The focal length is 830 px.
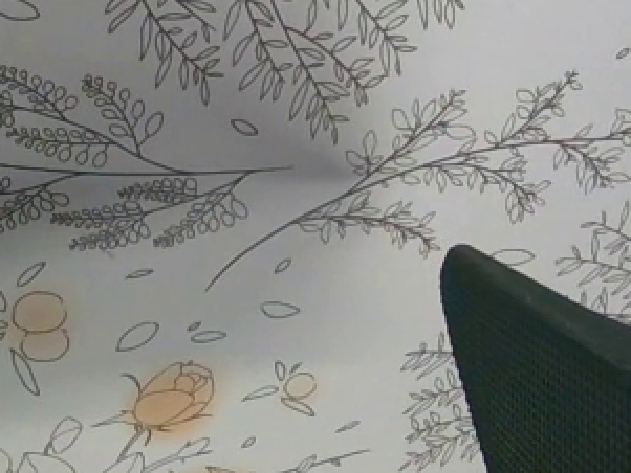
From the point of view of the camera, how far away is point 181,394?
0.182 meters

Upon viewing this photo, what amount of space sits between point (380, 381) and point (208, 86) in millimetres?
89

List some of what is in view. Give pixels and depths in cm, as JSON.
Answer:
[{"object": "floral cover", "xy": [221, 28], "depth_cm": 14.1}]

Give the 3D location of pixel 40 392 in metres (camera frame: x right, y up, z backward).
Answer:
(-0.057, -0.033, -0.168)

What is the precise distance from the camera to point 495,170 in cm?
18.1

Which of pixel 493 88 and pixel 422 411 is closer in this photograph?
pixel 493 88

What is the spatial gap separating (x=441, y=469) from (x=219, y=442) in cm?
6.6

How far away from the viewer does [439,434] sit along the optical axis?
0.219 meters

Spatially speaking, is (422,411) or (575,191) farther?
(422,411)

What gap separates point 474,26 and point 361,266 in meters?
0.055

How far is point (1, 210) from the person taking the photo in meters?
0.144

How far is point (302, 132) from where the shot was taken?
0.158m

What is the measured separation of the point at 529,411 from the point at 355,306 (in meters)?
0.074

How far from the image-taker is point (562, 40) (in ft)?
0.556

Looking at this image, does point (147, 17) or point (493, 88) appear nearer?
point (147, 17)

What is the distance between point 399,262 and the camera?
18.5 centimetres

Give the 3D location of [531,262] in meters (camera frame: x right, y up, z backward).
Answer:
(0.049, -0.006, -0.199)

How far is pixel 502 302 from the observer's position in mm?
124
